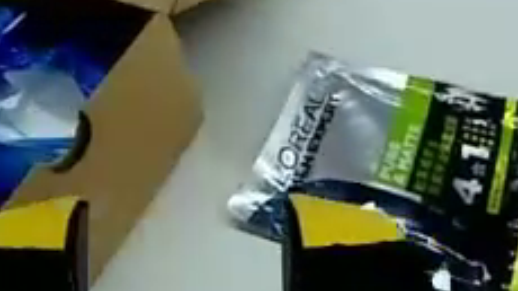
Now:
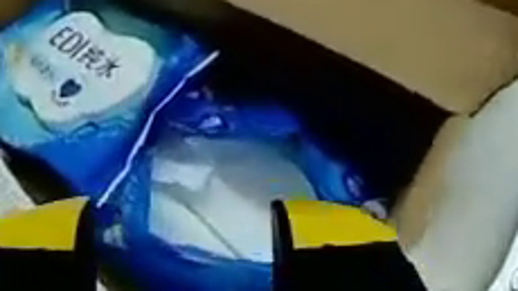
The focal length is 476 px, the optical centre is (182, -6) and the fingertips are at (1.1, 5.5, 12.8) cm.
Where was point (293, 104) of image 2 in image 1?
[77, 38]
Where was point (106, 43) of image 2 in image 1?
out of view
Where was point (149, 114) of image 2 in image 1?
out of view
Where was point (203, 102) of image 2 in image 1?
[20, 53]
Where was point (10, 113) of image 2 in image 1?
out of view
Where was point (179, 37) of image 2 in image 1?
out of view
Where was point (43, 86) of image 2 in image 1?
out of view
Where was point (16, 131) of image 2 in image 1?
out of view
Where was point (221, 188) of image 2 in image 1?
[30, 105]
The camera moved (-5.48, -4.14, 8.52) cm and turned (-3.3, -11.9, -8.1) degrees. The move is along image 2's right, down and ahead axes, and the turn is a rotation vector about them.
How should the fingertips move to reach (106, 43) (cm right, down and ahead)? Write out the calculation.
Match in image 1: out of view, so can't triangulate
Depth ≈ 27.6 cm
Right of the camera = (x - centre x) · depth / focal length = (106 - 182) · 27.6 / 476 = -4.4 cm
Down from the camera = (y - centre y) · depth / focal length = (43 - (-6)) · 27.6 / 476 = 2.8 cm
From the fingertips = (right, down, depth) - fingertips = (-4.4, 2.8, 27.6) - (1.1, 5.5, 12.8) = (-5.5, -2.7, 14.8) cm
Between the fingers? no
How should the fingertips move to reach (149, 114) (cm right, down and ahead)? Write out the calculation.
Match in image 1: out of view, so can't triangulate
Depth ≈ 21.6 cm
Right of the camera ≈ -1.5 cm
Down from the camera ≈ 5.6 cm
From the fingertips = (right, down, depth) - fingertips = (-1.5, 5.6, 21.6) - (1.1, 5.5, 12.8) = (-2.6, 0.1, 8.8) cm
Between the fingers? no
